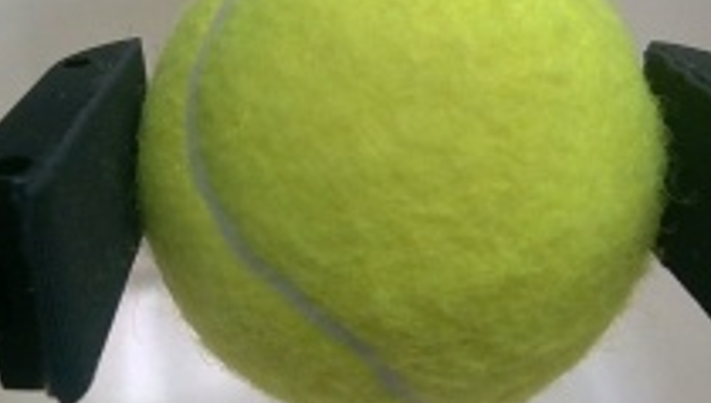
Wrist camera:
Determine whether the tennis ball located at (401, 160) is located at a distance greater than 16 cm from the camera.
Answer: No.
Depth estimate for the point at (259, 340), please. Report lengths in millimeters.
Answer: 91 mm.
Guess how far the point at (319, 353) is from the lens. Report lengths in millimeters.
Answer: 89 mm.
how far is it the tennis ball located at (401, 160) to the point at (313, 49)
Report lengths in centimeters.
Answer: 1.6 cm.
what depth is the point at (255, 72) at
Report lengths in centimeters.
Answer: 8.5 cm.
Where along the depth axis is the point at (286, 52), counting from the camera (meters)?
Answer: 0.084 m.
